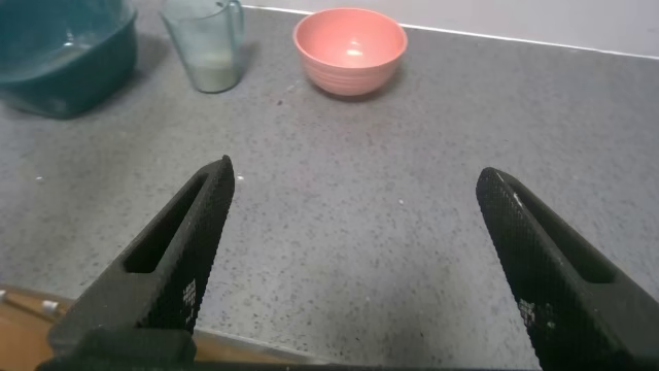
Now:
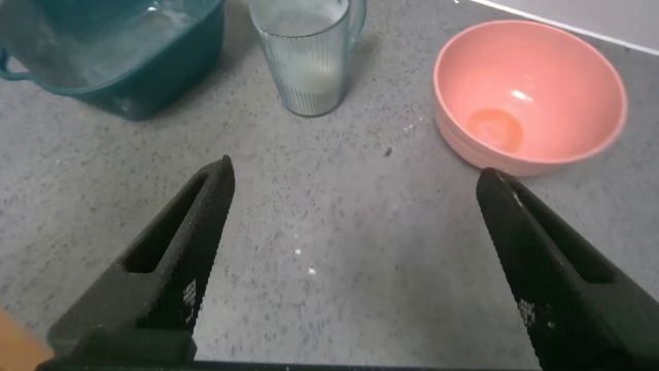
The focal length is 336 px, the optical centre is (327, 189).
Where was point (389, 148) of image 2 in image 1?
[280, 100]
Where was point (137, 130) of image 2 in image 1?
[71, 125]
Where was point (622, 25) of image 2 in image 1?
[408, 15]
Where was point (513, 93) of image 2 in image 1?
[352, 54]
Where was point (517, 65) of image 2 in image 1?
[348, 36]
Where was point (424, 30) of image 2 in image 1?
[289, 35]
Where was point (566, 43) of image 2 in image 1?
[370, 16]
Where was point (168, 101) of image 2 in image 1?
[97, 101]
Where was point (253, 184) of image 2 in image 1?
[183, 139]
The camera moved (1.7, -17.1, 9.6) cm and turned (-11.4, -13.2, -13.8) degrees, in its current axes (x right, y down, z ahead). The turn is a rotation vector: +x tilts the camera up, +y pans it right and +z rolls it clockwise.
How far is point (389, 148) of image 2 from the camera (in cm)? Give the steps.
Match in image 1: (280, 100)
Lens distortion: small
Without the rotation = (280, 100) rotated by (11.4, 13.2, 13.8) degrees = (390, 24)
Disparity in y = 24 − 148 = -124 px
Pixels from centre = 24 − 189 = -165 px
Depth = (focal length × move down − pixels from centre × move ahead) / disparity = (336 × (-17.1) − (-165) × 9.6) / (-124) = (-5745.6 − (-1584)) / (-124) = -4161.6 / (-124) = 33.6 cm
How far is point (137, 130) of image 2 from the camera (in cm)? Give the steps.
Match in image 1: (71, 125)
Lens distortion: small
Without the rotation = (71, 125) rotated by (11.4, 13.2, 13.8) degrees = (191, 17)
Disparity in y = 17 − 130 = -113 px
Pixels from centre = 17 − 189 = -172 px
Depth = (focal length × move down − pixels from centre × move ahead) / disparity = (336 × (-17.1) − (-172) × 9.6) / (-113) = (-5745.6 − (-1651.2)) / (-113) = -4094.4 / (-113) = 36.2 cm
